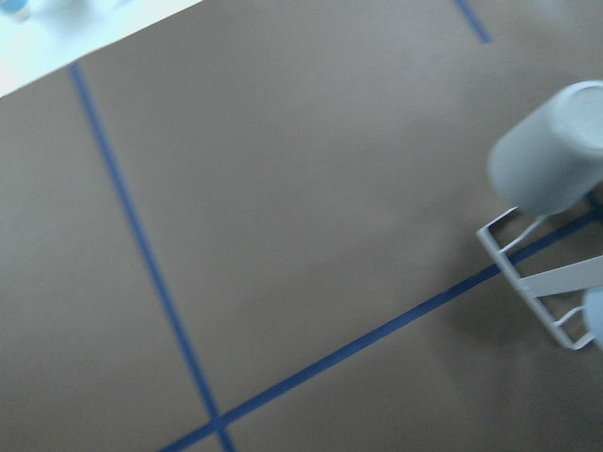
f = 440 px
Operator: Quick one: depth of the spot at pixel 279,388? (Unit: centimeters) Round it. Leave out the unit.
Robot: 40
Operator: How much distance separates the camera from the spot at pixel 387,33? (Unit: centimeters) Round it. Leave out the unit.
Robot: 47
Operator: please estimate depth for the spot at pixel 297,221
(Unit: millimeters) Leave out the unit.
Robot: 429
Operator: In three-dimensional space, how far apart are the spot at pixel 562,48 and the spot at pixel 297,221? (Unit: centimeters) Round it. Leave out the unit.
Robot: 33
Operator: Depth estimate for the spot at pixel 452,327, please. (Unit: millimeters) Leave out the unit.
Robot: 401
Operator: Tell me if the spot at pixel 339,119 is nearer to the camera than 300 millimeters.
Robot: no
